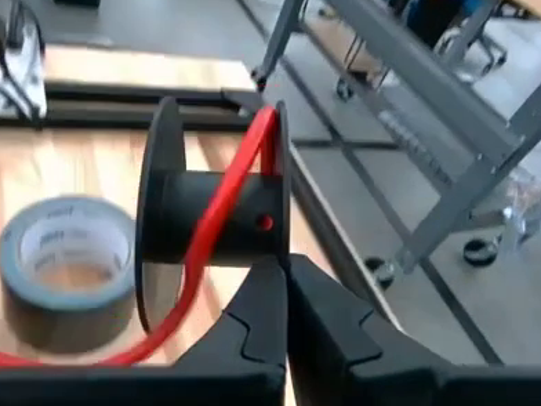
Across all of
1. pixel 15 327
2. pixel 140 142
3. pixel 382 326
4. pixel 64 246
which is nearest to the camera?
pixel 382 326

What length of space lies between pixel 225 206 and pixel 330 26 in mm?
2006

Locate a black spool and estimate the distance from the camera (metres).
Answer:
(174, 189), 0.118 metres

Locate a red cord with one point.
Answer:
[215,217]

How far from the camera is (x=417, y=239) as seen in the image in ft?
4.621

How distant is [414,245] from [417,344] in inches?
55.93

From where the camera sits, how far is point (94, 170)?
0.479 m

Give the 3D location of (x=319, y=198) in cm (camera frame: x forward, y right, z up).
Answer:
(55.2, 5.9, 0.6)

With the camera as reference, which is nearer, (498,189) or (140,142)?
(140,142)

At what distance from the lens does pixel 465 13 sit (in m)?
3.107

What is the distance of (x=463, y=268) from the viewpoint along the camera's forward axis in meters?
1.811

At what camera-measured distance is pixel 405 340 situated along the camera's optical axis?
0.219ft

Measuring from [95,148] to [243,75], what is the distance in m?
0.308

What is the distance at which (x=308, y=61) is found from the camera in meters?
2.675

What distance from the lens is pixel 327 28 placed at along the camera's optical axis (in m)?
1.936

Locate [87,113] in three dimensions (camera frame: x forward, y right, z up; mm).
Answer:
(515, -218, 106)

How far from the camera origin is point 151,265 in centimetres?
11.5

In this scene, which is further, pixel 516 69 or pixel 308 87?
pixel 516 69

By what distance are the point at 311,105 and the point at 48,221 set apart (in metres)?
2.089
